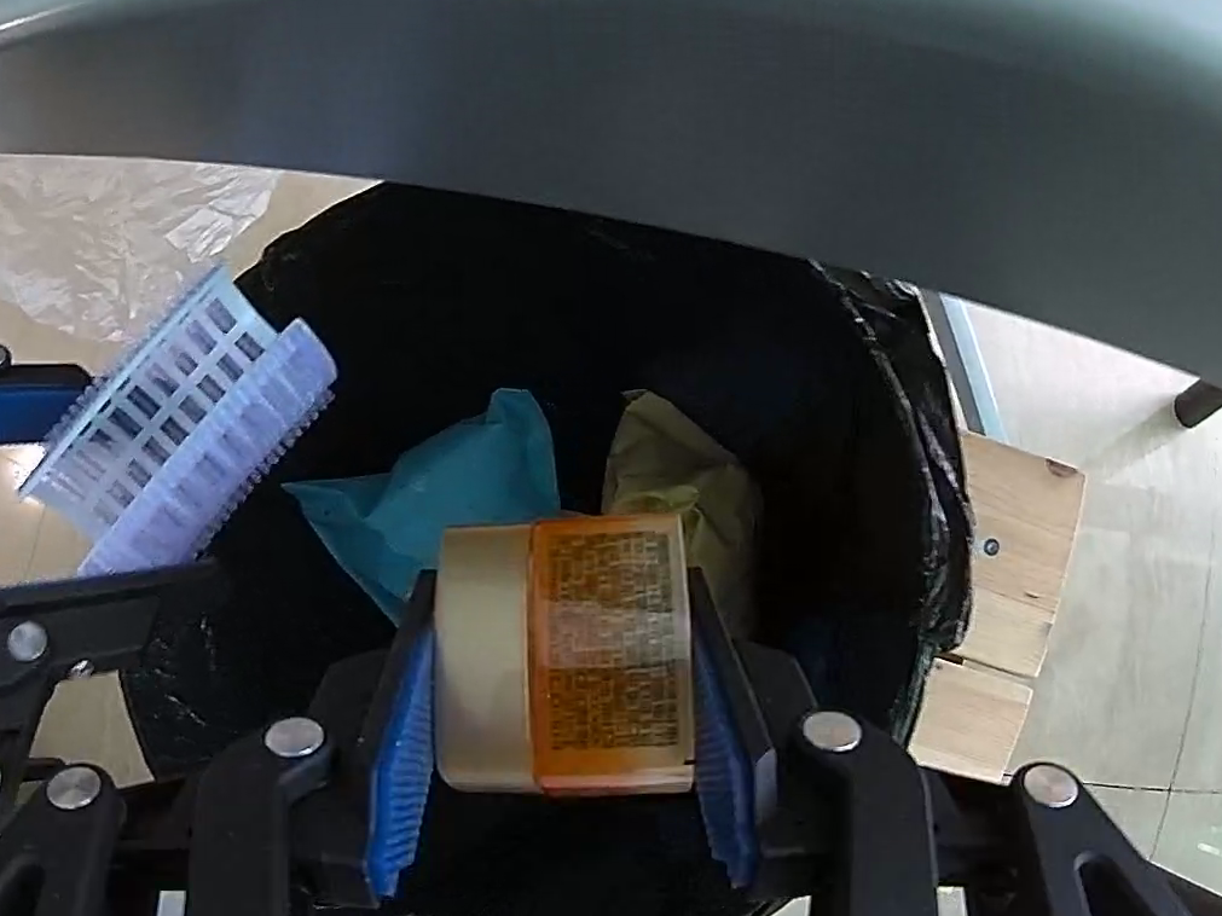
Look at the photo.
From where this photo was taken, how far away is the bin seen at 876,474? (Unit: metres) Seen from the camera, the bin seen at 876,474 lies at a depth of 0.172 metres.
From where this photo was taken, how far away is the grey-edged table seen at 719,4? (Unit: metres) Seen from the camera, the grey-edged table seen at 719,4 lies at a depth of 0.044 metres.
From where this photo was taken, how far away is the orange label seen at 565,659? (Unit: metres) Seen from the camera, the orange label seen at 565,659 lies at a depth of 0.094 metres.
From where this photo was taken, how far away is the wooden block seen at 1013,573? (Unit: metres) Seen from the camera, the wooden block seen at 1013,573 lies at a depth of 0.349 metres.
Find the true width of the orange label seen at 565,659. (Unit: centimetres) The real width of the orange label seen at 565,659 is roughly 2.1 centimetres.
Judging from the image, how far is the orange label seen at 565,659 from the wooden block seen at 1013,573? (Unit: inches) The estimated distance from the wooden block seen at 1013,573 to the orange label seen at 565,659 is 14.1 inches.
